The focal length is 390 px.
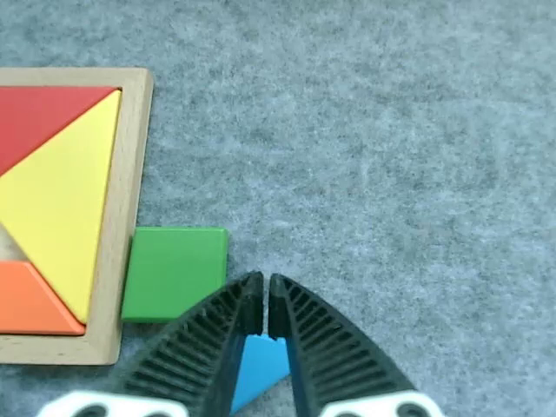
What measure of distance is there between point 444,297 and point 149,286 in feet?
0.362

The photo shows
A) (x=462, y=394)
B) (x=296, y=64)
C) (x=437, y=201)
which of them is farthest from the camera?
(x=296, y=64)

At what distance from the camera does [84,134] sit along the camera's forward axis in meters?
0.160

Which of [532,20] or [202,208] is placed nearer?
[202,208]

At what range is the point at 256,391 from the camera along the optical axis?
133 mm

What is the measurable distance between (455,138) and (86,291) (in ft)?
0.524

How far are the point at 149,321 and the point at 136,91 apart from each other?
96 mm

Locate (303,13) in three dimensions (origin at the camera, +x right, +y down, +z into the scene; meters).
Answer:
(0.007, -0.095, 0.190)

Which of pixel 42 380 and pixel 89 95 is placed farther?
pixel 89 95

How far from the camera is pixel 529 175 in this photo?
0.165 metres

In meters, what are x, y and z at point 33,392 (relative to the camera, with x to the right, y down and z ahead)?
(-0.092, 0.066, 0.140)

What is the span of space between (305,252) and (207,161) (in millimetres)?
57

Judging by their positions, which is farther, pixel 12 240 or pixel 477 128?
pixel 477 128

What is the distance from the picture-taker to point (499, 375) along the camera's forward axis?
14.2cm

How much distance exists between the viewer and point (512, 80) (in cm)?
17.9

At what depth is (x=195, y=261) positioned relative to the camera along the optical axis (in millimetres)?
146

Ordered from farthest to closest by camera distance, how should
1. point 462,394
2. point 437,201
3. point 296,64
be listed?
point 296,64 > point 437,201 > point 462,394

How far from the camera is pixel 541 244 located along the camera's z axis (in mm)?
156

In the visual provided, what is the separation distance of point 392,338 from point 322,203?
58mm

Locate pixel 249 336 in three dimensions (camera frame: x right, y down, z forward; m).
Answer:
(-0.014, 0.045, 0.137)

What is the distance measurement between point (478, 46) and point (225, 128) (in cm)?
12.4

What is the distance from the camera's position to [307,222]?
159 millimetres

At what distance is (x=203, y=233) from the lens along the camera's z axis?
149 millimetres
